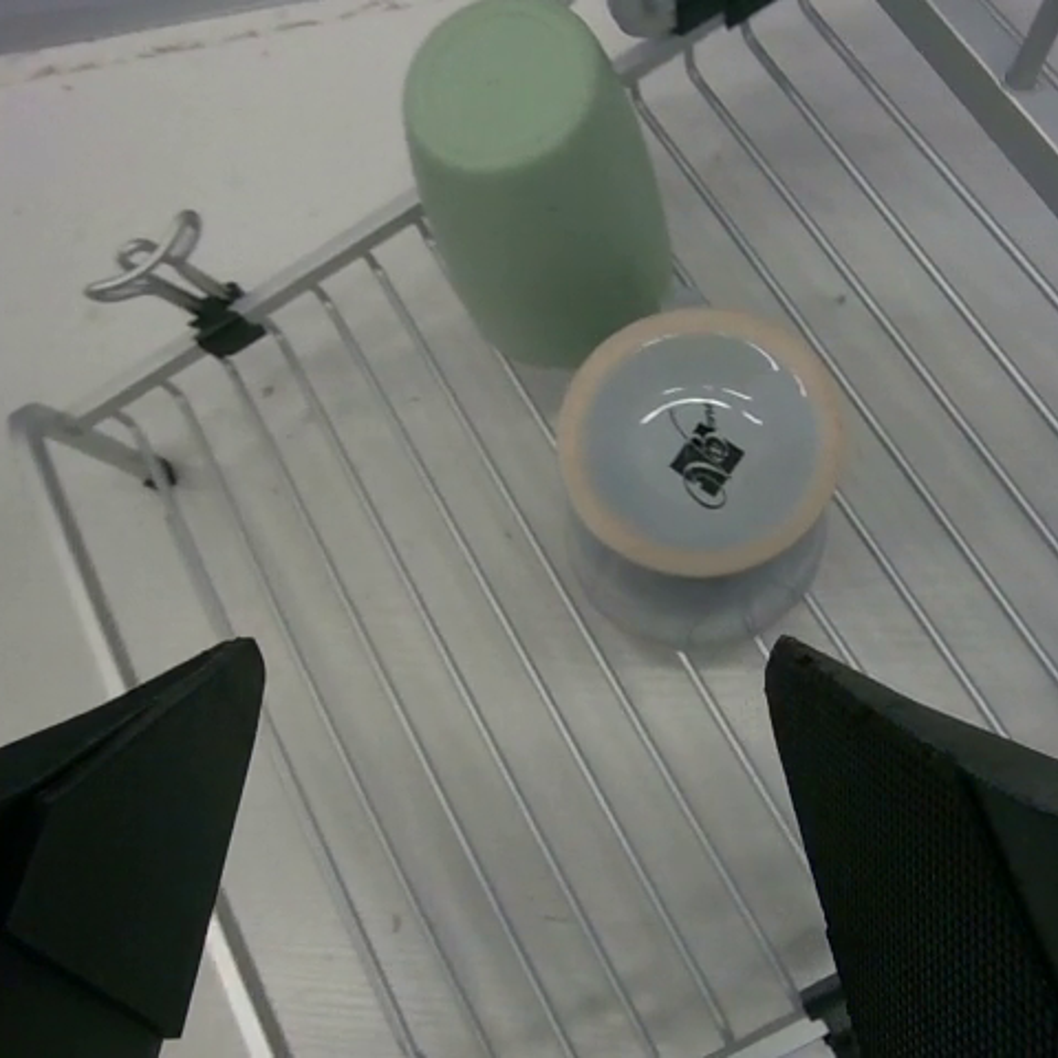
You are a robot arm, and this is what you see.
Question: Viewed in portrait after an anticlockwise quarter-turn, does the light blue cup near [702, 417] lie toward the top or bottom?
Answer: top

Question: Suppose the photo fades out column by column, beginning on the left. Is the light blue cup gone before the middle of the picture?
Answer: no

